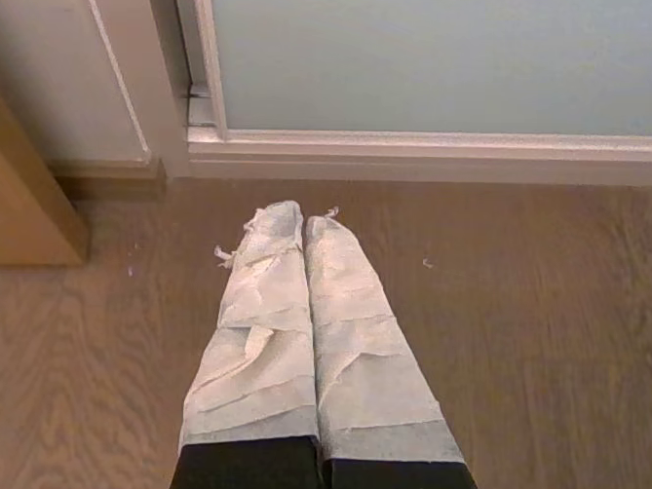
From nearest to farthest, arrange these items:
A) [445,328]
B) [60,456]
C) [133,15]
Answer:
[133,15], [60,456], [445,328]

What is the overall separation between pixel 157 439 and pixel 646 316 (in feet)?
1.926

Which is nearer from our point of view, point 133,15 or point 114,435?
point 133,15

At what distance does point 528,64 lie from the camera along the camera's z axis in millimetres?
674

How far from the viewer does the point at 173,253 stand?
2.531 feet

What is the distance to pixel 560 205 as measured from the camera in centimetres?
84.5

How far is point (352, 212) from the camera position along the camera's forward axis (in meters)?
0.815

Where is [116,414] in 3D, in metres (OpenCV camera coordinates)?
(-0.239, 0.194, 0.690)

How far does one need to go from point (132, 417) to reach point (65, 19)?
42.7cm

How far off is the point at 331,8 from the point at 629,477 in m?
0.579

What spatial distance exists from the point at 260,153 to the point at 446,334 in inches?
12.23

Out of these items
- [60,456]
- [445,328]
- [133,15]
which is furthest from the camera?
[445,328]

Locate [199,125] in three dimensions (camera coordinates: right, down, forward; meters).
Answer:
(-0.158, -0.147, 0.767)

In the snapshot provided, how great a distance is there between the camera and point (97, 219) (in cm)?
77.9

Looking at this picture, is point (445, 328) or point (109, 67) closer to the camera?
point (109, 67)

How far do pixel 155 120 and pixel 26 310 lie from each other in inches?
11.10

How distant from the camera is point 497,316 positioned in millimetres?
777

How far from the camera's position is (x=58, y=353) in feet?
2.330

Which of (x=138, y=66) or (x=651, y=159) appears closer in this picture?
(x=138, y=66)

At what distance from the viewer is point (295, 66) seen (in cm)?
65.4

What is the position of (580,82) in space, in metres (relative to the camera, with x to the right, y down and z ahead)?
(0.264, -0.171, 0.709)

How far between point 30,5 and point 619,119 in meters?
0.645

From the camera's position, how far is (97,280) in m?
0.749
